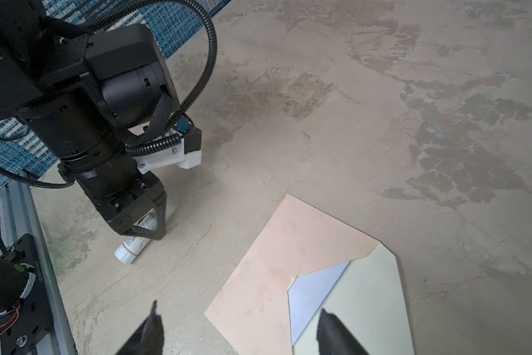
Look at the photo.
Would the right arm have the shorter reach to the white glue stick at (129,248), if arms stood at the photo's left and right edges?

no

A pointer held at the envelope at (304,241) should indicate the white glue stick at (129,248). Which way in the image does it aim horizontally, right or left?

left

